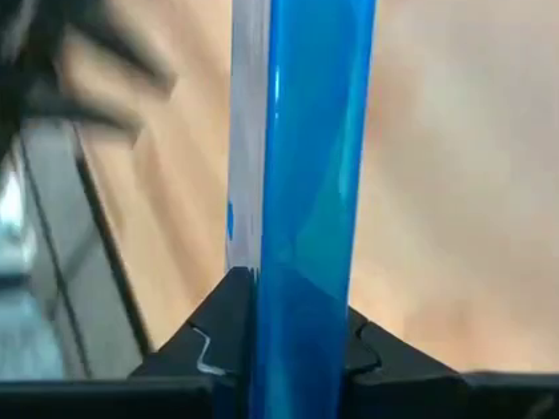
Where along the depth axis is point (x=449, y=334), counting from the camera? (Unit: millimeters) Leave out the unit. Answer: 199
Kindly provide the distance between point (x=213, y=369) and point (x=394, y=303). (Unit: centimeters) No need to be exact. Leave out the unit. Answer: 17
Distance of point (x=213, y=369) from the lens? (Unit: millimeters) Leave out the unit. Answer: 59
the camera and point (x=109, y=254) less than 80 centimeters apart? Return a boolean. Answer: True
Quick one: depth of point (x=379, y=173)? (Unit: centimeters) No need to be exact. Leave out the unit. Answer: 22
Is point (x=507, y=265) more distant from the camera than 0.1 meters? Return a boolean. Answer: True
